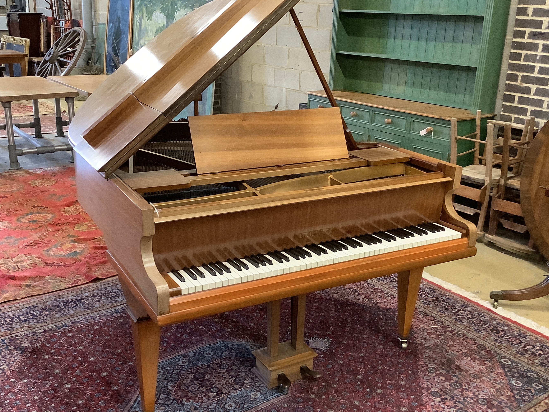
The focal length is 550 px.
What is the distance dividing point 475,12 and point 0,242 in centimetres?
361

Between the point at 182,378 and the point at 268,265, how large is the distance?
79 centimetres

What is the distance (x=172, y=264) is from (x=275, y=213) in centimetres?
39

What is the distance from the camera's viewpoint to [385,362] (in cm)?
247

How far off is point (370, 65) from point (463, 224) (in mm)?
3058

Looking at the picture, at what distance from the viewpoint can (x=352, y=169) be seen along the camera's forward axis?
2.28 meters

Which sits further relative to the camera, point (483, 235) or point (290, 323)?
point (483, 235)

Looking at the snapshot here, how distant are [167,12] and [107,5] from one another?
145cm

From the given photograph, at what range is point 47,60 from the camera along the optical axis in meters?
7.09

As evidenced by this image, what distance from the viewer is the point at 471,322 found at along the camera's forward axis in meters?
2.82

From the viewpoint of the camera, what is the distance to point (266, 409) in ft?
7.01

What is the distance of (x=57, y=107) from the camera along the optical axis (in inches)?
242

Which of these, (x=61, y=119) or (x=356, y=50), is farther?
(x=61, y=119)

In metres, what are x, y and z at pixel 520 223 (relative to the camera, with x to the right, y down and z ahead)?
(1.70, 0.12, 3.81)

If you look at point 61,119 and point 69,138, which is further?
point 61,119

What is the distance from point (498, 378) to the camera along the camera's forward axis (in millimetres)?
2384

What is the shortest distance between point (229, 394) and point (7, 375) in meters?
0.95

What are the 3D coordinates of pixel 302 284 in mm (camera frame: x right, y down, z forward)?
(95, 266, 1856)

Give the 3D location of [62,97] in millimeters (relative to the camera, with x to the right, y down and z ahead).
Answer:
(-1997, -1026, 5106)

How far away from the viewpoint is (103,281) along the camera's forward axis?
3.16 meters

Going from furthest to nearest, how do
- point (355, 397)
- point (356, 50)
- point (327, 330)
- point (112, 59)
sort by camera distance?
point (112, 59), point (356, 50), point (327, 330), point (355, 397)

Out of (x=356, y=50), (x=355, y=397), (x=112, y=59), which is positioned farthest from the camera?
(x=112, y=59)

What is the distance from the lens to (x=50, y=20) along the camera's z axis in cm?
1062
